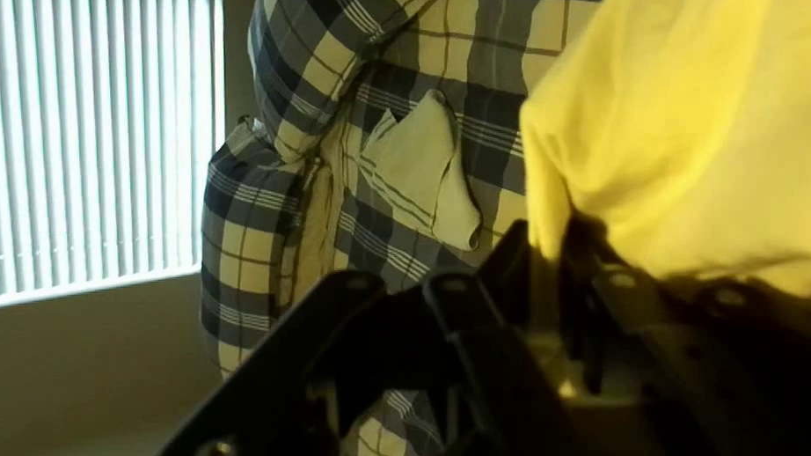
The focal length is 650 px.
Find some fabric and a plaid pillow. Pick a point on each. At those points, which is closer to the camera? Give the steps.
Fabric: pixel (412, 149), depth ≈ 116.7 cm
Plaid pillow: pixel (256, 184), depth ≈ 146.8 cm
Depths: 116.7 < 146.8
Closer: fabric
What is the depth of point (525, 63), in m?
0.980
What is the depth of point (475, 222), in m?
1.061
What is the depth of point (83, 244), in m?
1.683
